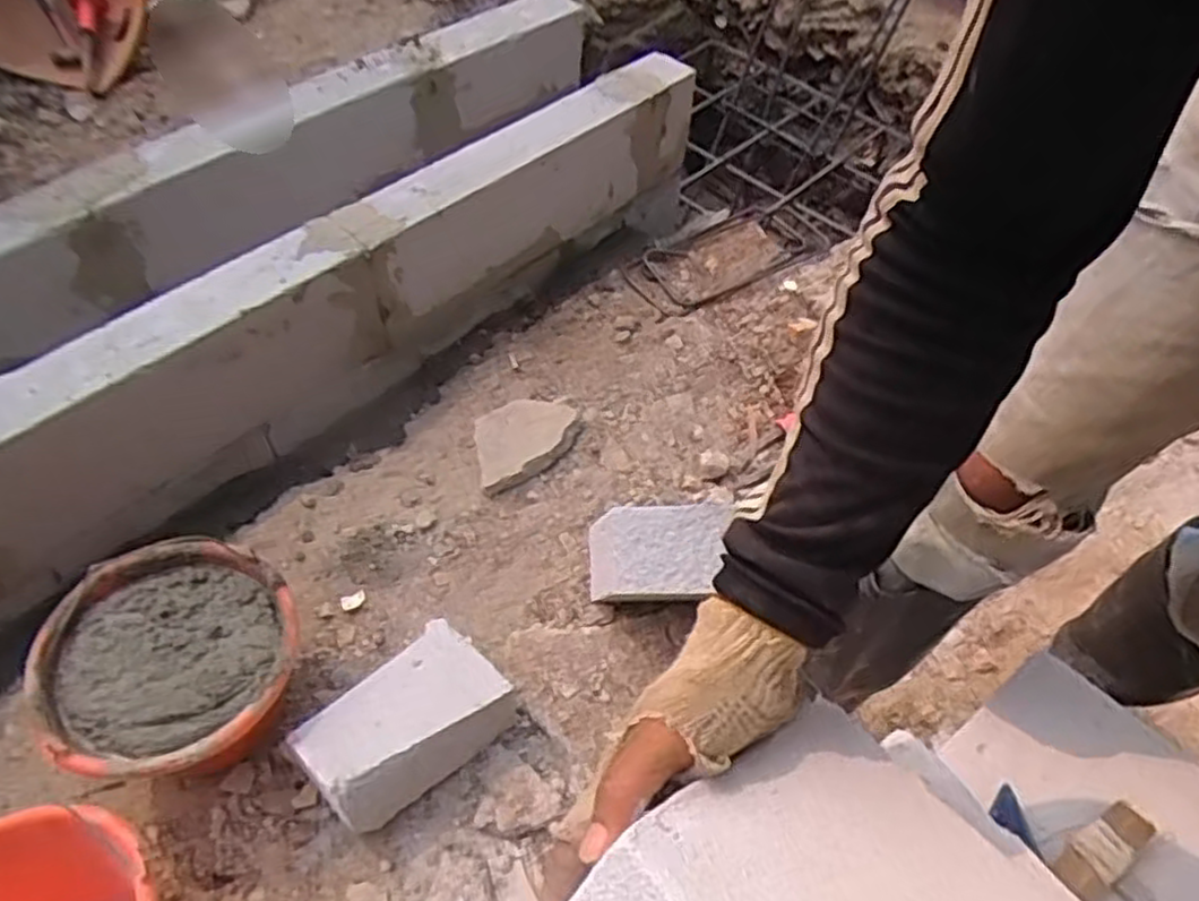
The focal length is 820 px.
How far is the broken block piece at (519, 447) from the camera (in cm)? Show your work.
Edges: (477, 461), (579, 412)
True size ≈ 16.2 cm
Apparent size = sqrt((579 - 477)^2 + (461 - 412)^2) = 113 px
Depth = focal length * true size / apparent size = 820 * 16.2 / 113 = 117.6 cm
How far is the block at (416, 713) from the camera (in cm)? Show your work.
Edges: (321, 795), (489, 660)
True size ≈ 23.0 cm
Apparent size = sqrt((489 - 321)^2 + (795 - 660)^2) = 216 px
Depth = focal length * true size / apparent size = 820 * 23.0 / 216 = 87.3 cm
